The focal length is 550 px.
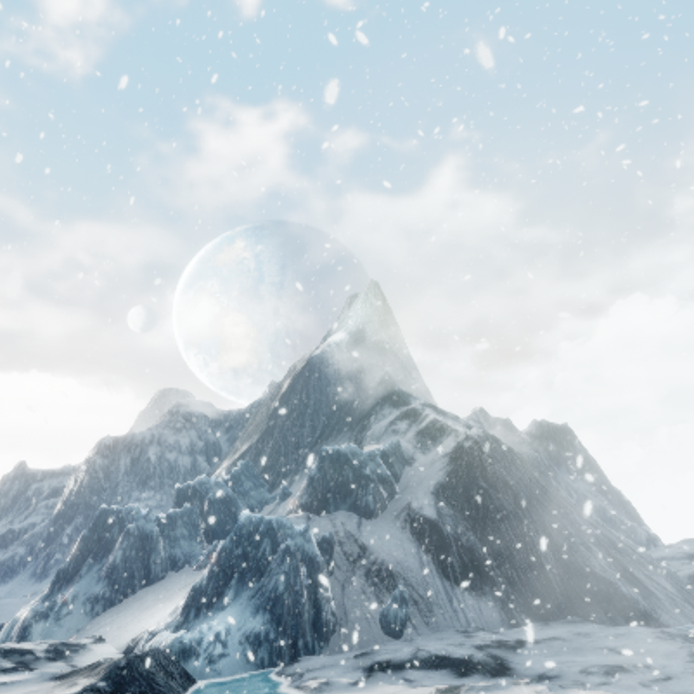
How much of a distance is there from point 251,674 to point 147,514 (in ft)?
63.4

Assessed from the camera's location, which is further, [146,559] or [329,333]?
[329,333]

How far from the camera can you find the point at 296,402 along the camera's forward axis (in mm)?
54460

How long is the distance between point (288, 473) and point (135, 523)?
1396cm

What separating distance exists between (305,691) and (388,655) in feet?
12.6

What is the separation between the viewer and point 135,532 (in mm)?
36496

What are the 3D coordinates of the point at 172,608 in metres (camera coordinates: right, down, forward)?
(-8.89, 13.22, 28.60)

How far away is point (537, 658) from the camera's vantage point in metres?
20.8

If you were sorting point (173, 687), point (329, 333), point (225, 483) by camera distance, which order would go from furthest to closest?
point (329, 333) > point (225, 483) > point (173, 687)

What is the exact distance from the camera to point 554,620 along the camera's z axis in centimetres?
2770

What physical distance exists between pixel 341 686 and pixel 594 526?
21957 mm

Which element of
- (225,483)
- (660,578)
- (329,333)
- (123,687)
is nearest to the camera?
(123,687)

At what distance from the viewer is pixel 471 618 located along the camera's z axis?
26.5 m

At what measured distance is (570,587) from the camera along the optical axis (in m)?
29.3

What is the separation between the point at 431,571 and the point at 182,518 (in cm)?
1978

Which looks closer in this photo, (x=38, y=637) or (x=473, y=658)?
(x=473, y=658)

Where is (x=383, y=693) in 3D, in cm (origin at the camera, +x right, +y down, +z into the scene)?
(98, 1024, 1738)

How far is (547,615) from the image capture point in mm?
27930

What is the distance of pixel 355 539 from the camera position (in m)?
31.1

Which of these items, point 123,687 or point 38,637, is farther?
point 38,637

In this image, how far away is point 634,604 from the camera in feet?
93.5

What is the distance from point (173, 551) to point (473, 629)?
21.3 metres

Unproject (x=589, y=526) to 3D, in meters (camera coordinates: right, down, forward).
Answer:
(13.73, 10.42, 33.69)
